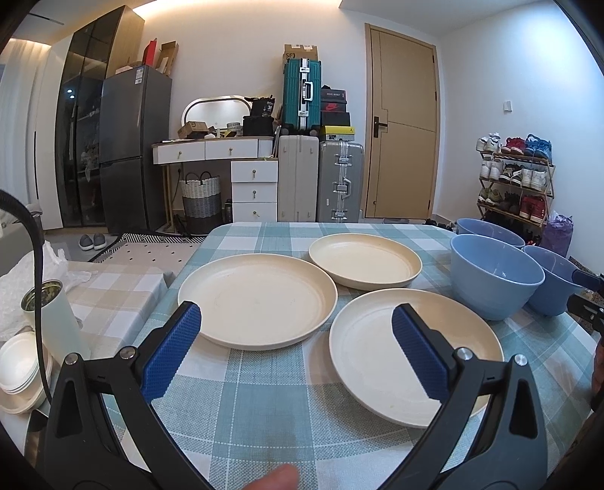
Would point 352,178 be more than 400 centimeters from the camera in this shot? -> no
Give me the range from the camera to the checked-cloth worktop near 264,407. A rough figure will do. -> about 18 centimeters
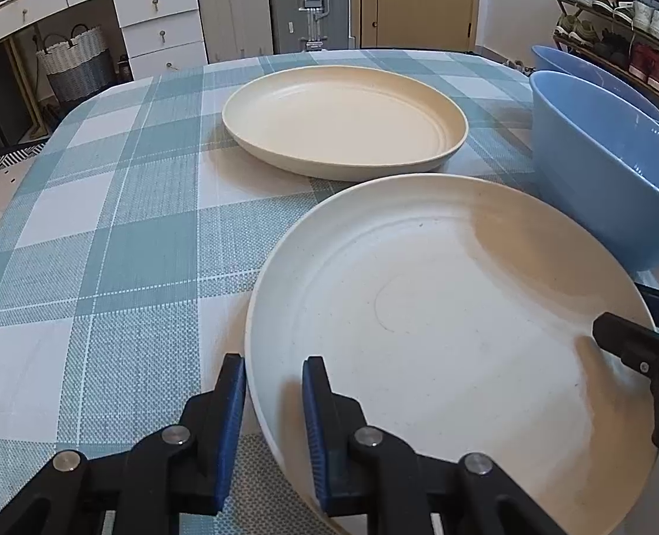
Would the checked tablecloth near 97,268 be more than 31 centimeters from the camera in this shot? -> no
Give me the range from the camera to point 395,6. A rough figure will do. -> about 217 centimeters
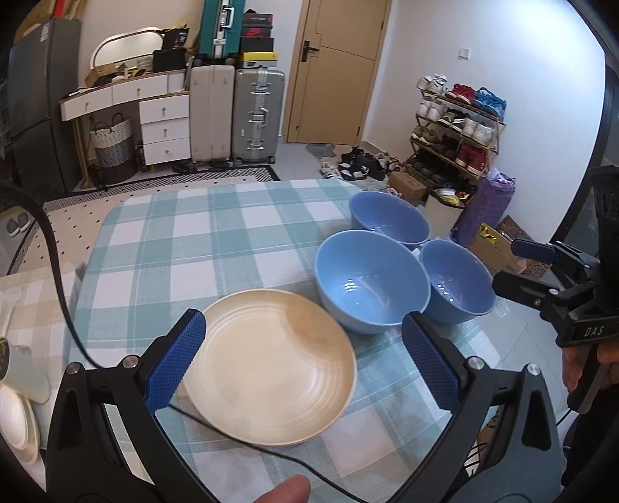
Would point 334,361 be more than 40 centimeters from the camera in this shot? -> no
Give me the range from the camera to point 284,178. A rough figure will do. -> about 200 centimeters
